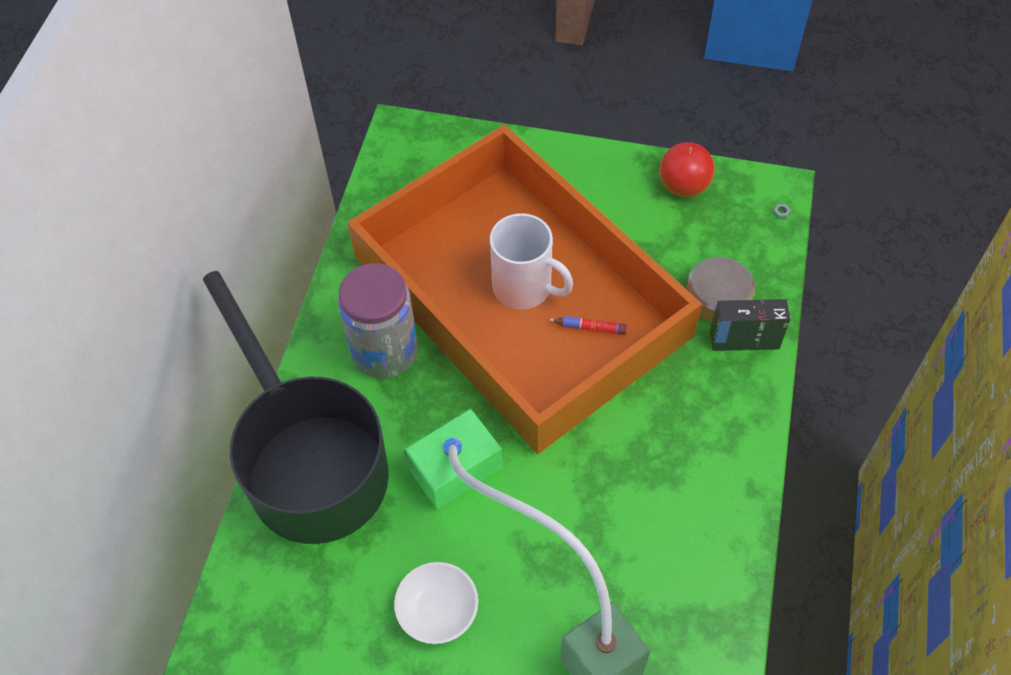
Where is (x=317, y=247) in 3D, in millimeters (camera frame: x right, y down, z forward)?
(-310, -148, 1869)

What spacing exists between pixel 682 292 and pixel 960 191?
1569mm

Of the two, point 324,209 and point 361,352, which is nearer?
point 361,352

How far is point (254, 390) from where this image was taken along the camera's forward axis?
1.688m

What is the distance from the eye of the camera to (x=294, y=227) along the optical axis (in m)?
1.734

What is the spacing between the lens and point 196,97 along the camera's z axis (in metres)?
1.315

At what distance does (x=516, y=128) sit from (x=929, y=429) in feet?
2.666

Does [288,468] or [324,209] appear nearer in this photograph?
[288,468]

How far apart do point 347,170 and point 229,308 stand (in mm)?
1450

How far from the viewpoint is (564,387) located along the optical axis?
1.399 m

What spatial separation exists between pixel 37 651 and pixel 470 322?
62.4cm

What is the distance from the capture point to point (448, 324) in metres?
1.365

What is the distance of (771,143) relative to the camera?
2.756m

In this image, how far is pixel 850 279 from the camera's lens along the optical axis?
2.541m

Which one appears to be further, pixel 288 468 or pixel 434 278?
pixel 434 278

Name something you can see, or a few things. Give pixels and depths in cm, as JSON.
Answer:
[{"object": "nut", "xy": [783, 209], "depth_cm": 153.7}, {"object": "marker", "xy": [591, 325], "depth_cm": 143.1}]

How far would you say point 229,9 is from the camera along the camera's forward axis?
136.3 centimetres

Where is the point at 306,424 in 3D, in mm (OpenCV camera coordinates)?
(-242, 106, 1377)
